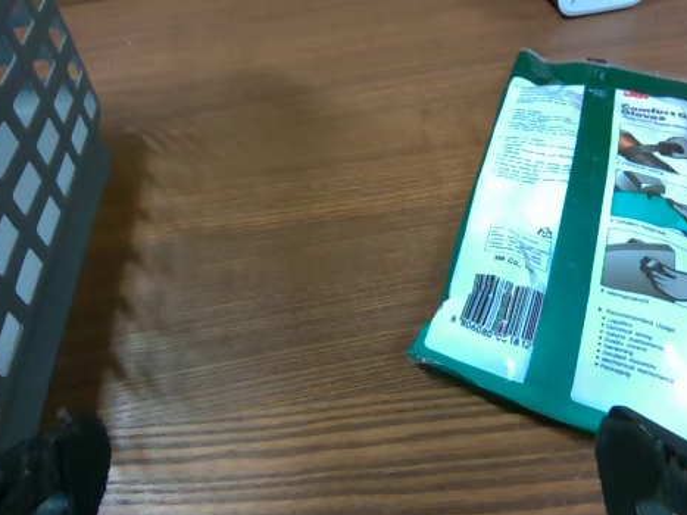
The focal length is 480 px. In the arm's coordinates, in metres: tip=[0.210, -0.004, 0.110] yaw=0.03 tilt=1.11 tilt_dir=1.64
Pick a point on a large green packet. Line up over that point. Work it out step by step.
Large green packet: pixel (578, 324)
Going straight down, the gripper lands: below the picture
Offset right in the picture ~ 0.098 m
Offset up in the picture ~ 0.085 m
Picture right, in the arm's axes = (cos(yaw), sin(yaw)) = (cos(0.03), sin(0.03)) = (1.000, 0.030)
Picture up, in the arm's axes = (-sin(yaw), cos(yaw)) = (-0.030, 1.000)
Move = offset right * picture right + offset up * picture up = 0.098 * (1.000, 0.030) + 0.085 * (-0.030, 1.000) = (0.095, 0.088) m
Goal = tip + move = (0.210, -0.004) + (0.095, 0.088) = (0.305, 0.084) m
Length of the move = sqrt(0.095**2 + 0.088**2) = 0.129 m
Lined up already (within 0.02 m)? 0.129 >= 0.02, so no
